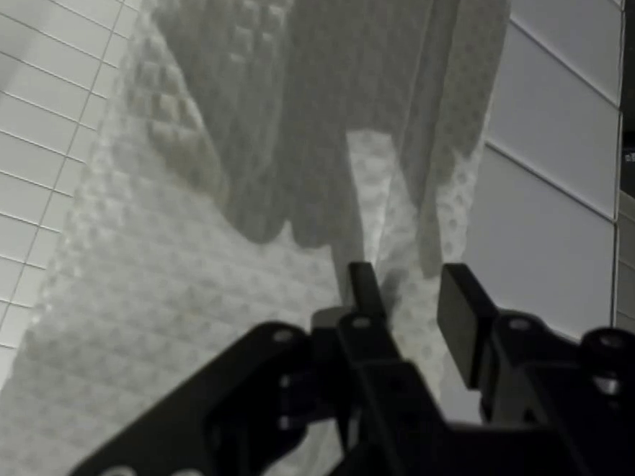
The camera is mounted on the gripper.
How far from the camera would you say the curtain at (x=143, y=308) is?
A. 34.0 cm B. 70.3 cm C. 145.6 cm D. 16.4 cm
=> D
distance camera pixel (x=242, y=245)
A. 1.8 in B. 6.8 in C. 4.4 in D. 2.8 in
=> B
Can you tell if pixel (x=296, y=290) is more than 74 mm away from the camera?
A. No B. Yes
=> B
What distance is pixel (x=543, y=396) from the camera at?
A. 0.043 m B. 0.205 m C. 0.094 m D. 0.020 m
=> C
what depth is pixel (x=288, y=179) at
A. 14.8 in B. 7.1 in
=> B
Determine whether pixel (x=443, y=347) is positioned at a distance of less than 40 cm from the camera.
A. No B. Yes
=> B
